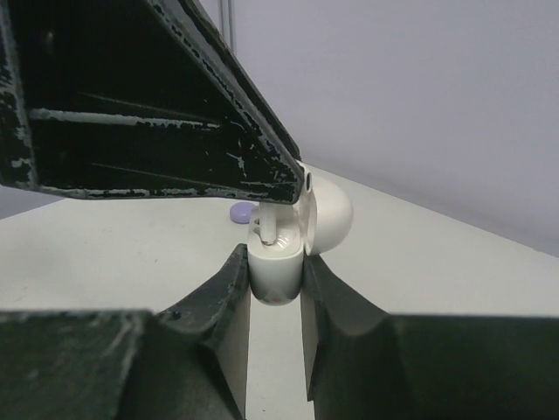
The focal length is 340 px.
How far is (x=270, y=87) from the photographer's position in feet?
2.704

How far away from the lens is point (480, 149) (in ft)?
1.814

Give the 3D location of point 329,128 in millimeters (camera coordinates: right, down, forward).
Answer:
(107, -184, 745)

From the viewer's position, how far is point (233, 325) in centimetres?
8.4

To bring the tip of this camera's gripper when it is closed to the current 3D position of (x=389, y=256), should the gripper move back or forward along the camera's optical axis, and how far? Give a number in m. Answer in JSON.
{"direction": "forward", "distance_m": 0.360}

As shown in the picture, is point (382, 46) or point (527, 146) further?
point (382, 46)

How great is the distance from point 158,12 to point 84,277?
18.37 inches

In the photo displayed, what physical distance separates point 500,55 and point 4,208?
0.896 metres

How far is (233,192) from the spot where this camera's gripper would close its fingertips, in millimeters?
47

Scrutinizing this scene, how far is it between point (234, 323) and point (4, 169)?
0.070 metres

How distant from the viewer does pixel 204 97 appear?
9.4cm

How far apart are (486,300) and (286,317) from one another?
261mm

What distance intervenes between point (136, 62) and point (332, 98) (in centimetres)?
67.5

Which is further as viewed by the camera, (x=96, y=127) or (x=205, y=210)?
(x=205, y=210)

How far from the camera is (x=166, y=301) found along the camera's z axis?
42.4cm

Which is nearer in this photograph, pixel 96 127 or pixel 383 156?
pixel 96 127

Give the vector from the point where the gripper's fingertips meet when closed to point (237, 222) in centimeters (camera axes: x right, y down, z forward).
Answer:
(-7.3, 0.0, 43.0)

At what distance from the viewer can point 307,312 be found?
0.376 ft

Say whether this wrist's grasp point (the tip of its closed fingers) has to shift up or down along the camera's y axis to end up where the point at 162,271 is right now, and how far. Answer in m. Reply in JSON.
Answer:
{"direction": "down", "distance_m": 0.065}

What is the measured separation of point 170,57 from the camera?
0.087m

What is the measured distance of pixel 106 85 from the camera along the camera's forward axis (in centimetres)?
8.9

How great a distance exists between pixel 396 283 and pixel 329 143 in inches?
15.53

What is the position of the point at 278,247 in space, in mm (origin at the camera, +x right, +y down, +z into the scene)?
(-1, 12, 119)

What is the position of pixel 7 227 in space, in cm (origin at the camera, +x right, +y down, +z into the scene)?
(-45.4, 2.4, 55.9)

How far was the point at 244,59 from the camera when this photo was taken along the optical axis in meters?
0.851

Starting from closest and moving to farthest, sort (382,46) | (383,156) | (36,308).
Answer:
(36,308) → (382,46) → (383,156)

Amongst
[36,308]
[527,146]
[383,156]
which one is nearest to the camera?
[36,308]
